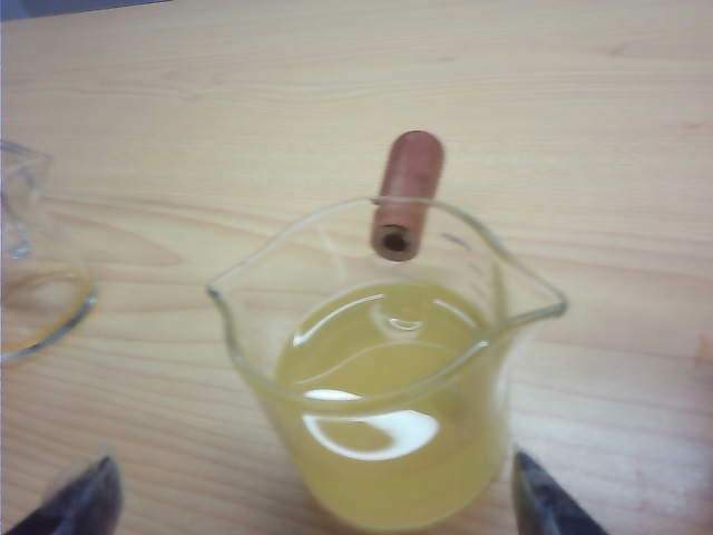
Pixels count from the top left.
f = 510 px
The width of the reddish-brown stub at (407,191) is 15mm.
